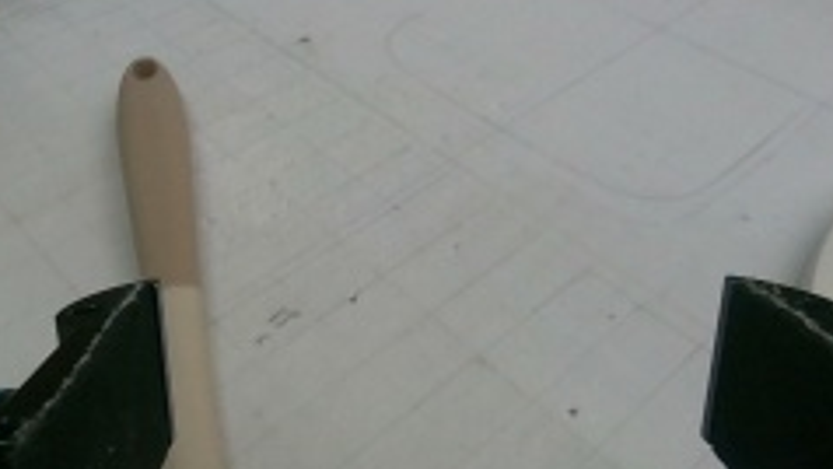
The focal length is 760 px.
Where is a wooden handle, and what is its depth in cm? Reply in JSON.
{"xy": [152, 110], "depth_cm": 27.2}
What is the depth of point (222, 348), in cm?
21.2
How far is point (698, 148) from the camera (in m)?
0.265
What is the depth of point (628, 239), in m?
0.237
